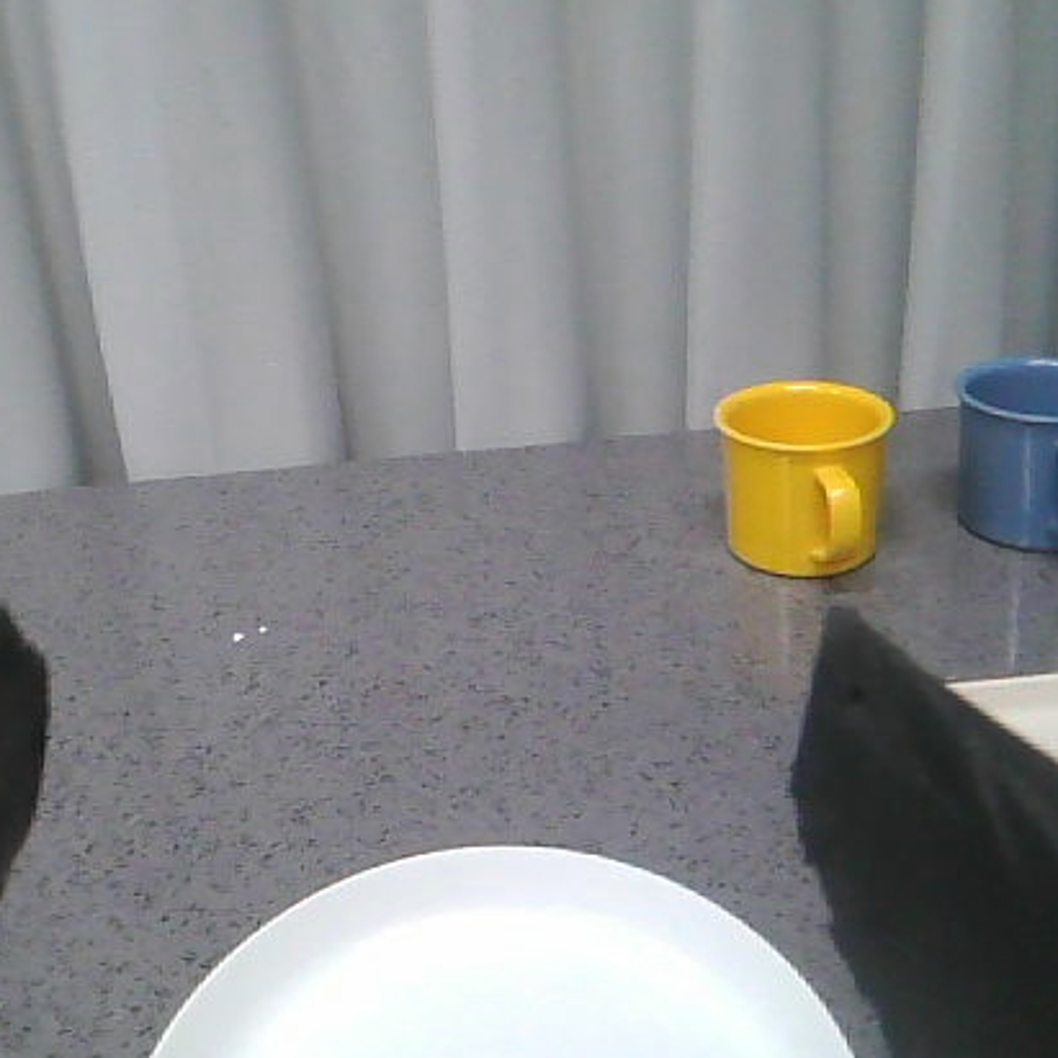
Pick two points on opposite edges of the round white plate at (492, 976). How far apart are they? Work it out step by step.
Actual size ≈ 16.7 cm
Edge pixels: (209, 976), (799, 976)
Apparent size = 799 - 209 = 590 px
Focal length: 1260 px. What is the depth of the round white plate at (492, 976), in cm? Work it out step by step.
Depth = focal length × actual size / apparent size = 1260 × 16.7 / 590 = 35.7 cm
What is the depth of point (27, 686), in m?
0.105
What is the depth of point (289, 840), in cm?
45.2
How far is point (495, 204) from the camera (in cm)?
70.1
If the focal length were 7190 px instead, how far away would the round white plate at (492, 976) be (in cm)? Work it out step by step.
Depth = focal length × actual size / apparent size = 7190 × 16.7 / 590 = 203.5 cm
